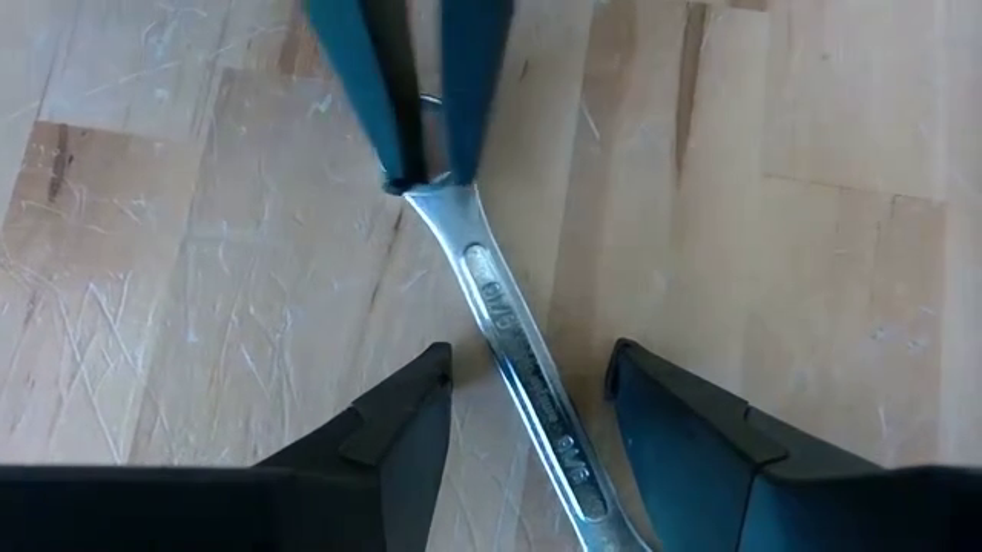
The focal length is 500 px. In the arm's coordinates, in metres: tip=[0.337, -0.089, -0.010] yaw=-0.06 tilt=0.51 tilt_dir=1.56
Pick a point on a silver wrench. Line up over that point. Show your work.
Silver wrench: at (514, 345)
Going straight down, the gripper lands at: (540, 366)
Gap right in the image ≈ -0.005 m
Gap up in the image ≈ 0.005 m
Image right, in the arm's axes = (cos(yaw), sin(yaw)) = (cos(-0.06), sin(-0.06)) = (0.998, -0.060)
Image up, in the arm's axes = (-sin(yaw), cos(yaw)) = (0.060, 0.998)
Move = gap right · image right + gap up · image up = -0.005 · (0.998, -0.060) + 0.005 · (0.060, 0.998) = (-0.005, 0.005) m
Target = tip + move = (0.337, -0.089) + (-0.005, 0.005) = (0.332, -0.084) m
Distance to move = √((-0.005)² + 0.005²) = 0.007 m
Already lined up (within 0.02 m)? 0.007 < 0.02, so yes
